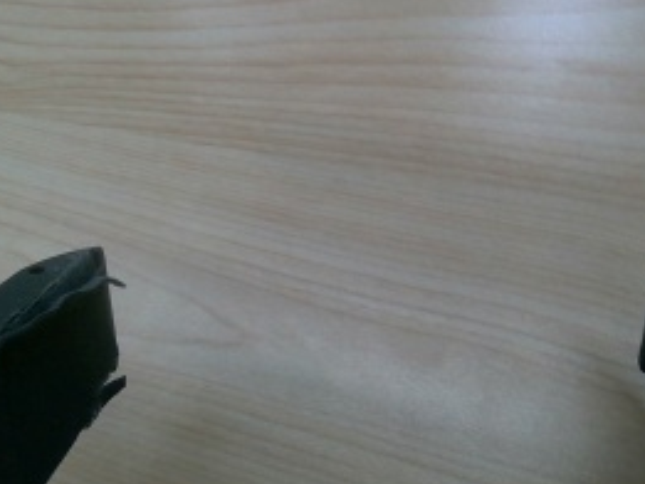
What depth does the camera see the point at <184, 477> at? Answer: 3.9 in.
Could you figure out which of the point at <537, 388> and the point at <320, 72> is farther away? Answer: The point at <320, 72>.
What's the distance between the point at <23, 70> and the point at <184, 477>? Answer: 5.4 in.
What depth does the camera see the point at <376, 211> at? Answer: 4.9 in.
